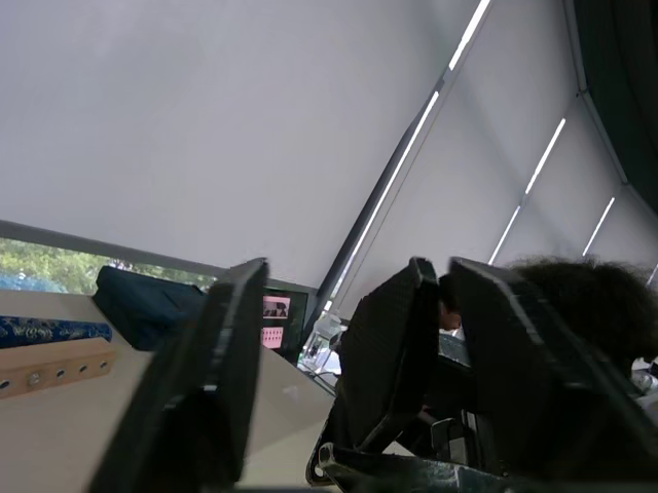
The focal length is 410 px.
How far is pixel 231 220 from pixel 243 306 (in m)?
0.803

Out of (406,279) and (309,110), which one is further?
(309,110)

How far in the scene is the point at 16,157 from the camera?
519 mm

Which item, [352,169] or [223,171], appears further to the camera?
[352,169]

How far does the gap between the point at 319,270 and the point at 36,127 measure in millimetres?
708

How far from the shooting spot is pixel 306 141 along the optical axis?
90.1 cm

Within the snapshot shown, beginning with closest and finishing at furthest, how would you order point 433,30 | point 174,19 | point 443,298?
1. point 443,298
2. point 174,19
3. point 433,30

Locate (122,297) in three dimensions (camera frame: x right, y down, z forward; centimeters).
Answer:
(-30.0, 7.9, 59.2)

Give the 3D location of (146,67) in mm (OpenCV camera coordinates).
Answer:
(-277, -268, 616)

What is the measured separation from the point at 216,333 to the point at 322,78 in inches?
34.31

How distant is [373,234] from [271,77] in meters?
0.504

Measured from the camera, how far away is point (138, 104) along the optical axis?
62.7 centimetres

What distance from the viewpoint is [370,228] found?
110.8 centimetres

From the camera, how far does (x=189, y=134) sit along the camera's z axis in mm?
714

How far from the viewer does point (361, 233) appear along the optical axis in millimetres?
1099

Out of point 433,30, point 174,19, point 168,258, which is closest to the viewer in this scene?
point 174,19

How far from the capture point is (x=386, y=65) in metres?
0.956

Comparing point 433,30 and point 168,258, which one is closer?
point 168,258

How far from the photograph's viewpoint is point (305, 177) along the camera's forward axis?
0.941 m

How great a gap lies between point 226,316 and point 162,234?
28.59 inches

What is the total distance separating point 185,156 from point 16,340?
1.331 feet

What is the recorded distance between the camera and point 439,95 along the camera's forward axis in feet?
3.576

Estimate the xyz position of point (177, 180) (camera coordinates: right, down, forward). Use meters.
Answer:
(-0.271, -0.113, 0.730)
